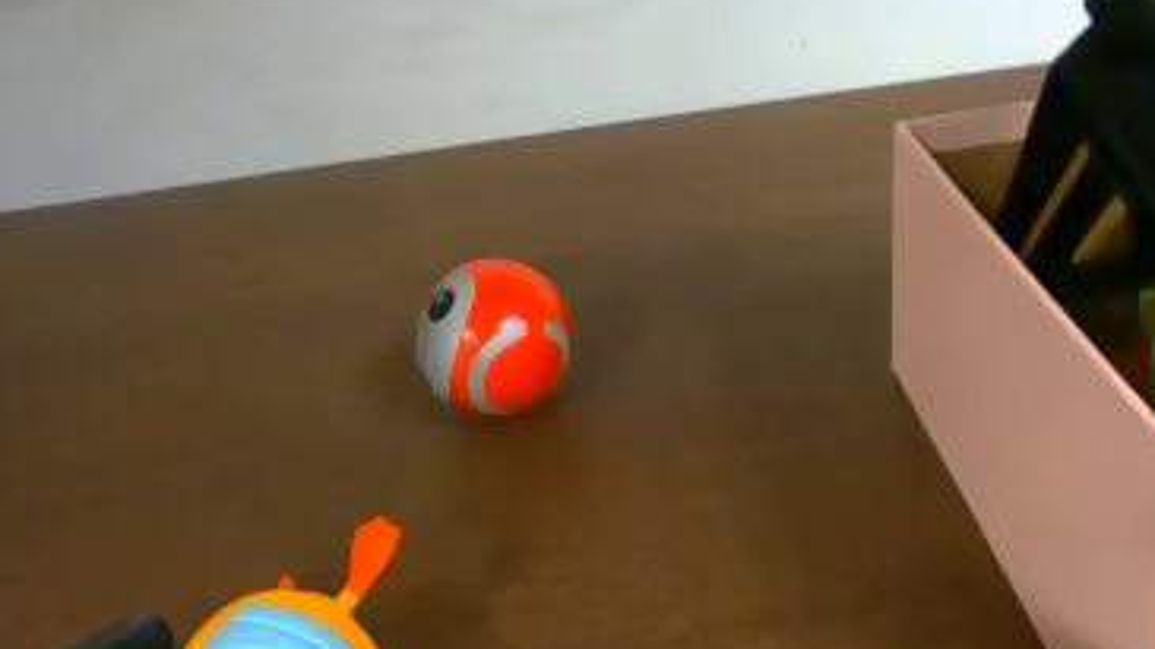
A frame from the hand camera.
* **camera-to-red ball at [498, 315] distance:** 378 millimetres
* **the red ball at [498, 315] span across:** 55 millimetres
